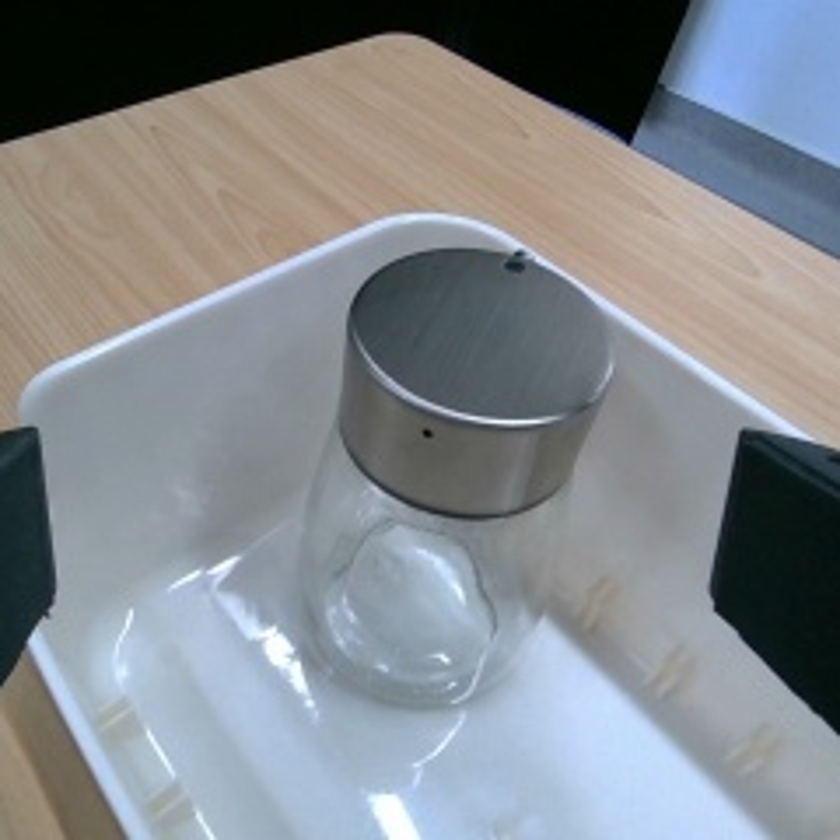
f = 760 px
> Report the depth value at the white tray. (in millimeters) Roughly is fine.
197 millimetres
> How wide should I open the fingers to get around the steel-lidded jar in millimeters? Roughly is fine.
50 millimetres
